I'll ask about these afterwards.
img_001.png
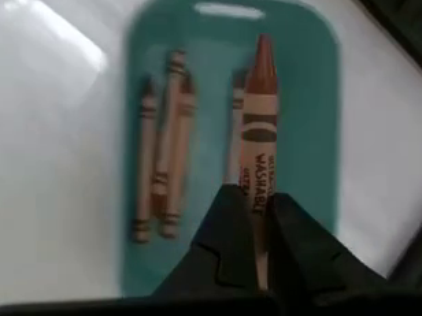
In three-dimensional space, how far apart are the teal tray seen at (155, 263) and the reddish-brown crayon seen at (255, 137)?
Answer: 6.0 inches.
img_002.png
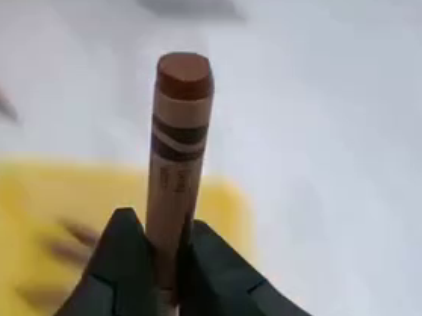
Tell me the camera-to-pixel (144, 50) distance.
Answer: 17.8 inches.
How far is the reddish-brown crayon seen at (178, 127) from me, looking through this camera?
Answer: 3.0 inches.
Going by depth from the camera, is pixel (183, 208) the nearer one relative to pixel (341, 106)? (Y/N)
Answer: Y.
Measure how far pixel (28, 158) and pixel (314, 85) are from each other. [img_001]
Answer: 6.0 inches.
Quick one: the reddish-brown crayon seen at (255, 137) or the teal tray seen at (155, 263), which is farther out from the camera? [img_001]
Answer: The teal tray.
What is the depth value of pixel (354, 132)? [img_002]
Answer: 17.5 inches.
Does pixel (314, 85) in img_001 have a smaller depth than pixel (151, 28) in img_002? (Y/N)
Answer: Y.
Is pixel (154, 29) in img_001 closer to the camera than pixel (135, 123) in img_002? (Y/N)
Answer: Y.
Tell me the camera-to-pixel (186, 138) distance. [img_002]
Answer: 3.0 inches.
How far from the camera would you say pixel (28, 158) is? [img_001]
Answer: 9.0 inches.
